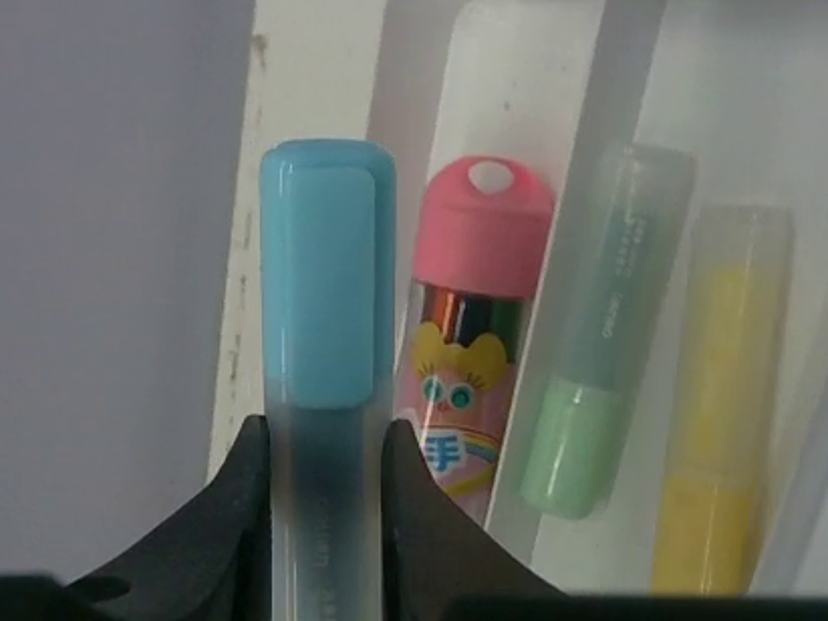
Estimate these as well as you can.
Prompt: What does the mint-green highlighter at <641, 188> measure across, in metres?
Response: 0.025 metres wide.

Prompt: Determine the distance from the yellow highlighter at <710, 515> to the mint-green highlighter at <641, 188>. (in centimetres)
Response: Approximately 9.4 centimetres.

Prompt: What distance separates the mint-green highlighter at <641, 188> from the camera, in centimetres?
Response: The mint-green highlighter at <641, 188> sits about 22.9 centimetres away.

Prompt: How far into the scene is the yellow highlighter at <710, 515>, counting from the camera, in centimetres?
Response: Somewhere near 21.5 centimetres.

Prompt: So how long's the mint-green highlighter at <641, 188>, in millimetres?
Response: Roughly 117 millimetres at its longest.

